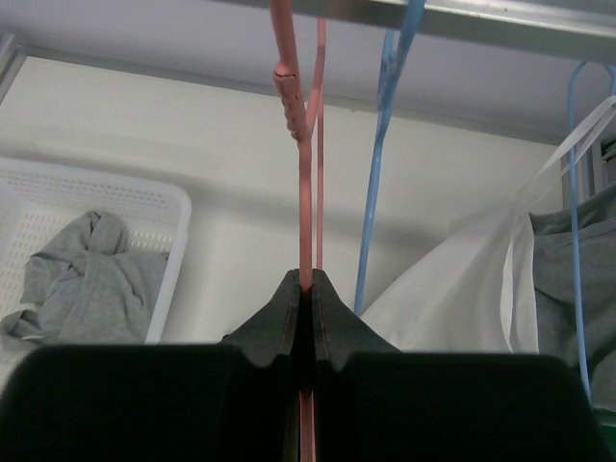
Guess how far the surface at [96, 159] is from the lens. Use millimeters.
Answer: 632 millimetres
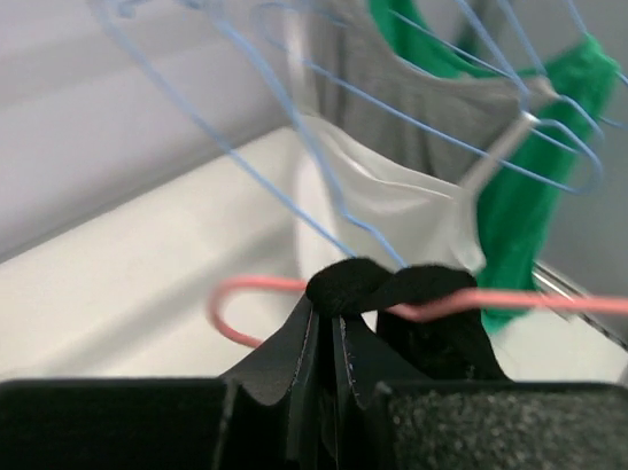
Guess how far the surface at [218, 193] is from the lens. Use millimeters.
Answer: 770 millimetres
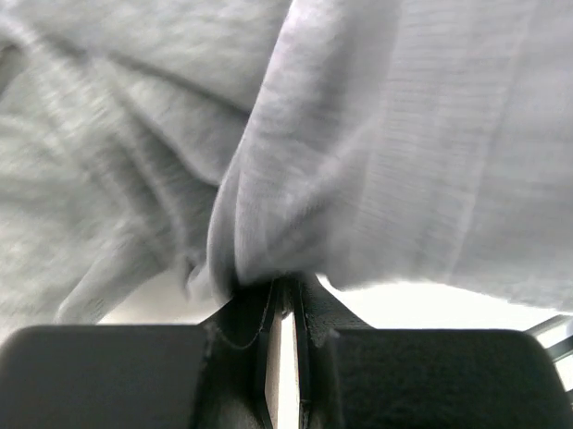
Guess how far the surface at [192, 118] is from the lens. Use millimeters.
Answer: 108 millimetres
